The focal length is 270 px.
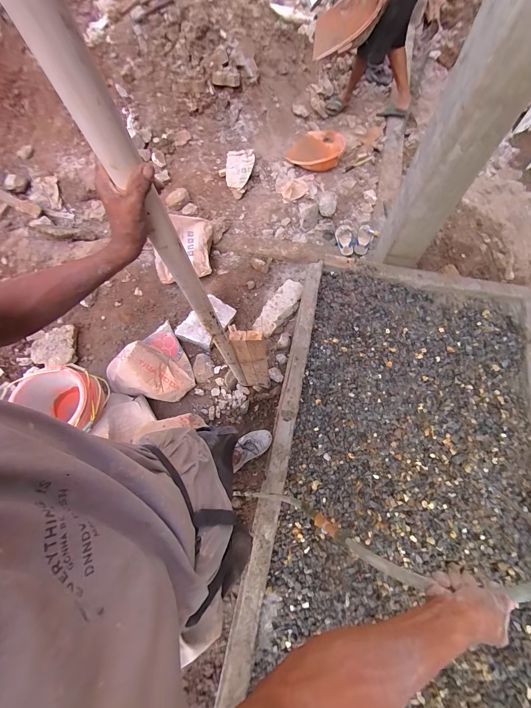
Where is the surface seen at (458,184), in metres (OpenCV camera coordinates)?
(0.721, -0.633, 0.991)

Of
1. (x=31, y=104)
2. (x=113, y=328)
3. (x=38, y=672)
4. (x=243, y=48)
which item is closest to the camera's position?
(x=38, y=672)

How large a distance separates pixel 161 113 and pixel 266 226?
1075 mm

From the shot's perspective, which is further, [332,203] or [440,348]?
[332,203]

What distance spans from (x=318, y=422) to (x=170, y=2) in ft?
7.84

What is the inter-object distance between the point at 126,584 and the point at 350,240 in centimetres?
180.8

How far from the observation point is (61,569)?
0.633 ft

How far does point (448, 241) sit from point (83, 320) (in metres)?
2.11

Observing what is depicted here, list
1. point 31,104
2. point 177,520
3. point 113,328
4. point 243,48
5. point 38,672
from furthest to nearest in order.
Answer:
point 31,104 > point 243,48 > point 113,328 > point 177,520 > point 38,672

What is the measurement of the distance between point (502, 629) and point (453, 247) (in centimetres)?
174.1

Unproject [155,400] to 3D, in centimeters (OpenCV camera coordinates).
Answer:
(-52.6, 22.4, 126.8)

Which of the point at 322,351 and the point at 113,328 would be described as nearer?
the point at 322,351

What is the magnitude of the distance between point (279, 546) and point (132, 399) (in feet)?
2.85

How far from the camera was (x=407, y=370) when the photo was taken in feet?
3.97

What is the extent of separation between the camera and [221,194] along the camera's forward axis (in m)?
1.74

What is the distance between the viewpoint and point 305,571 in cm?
97.4

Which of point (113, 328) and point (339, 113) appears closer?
point (113, 328)

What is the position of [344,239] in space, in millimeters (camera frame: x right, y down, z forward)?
(498, -716, 1661)

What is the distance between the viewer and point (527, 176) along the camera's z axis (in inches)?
67.99

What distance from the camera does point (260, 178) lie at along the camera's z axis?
70.54 inches

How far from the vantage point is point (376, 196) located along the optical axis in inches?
69.36

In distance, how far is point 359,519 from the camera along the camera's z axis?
1.03 meters

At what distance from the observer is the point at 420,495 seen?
1045 mm
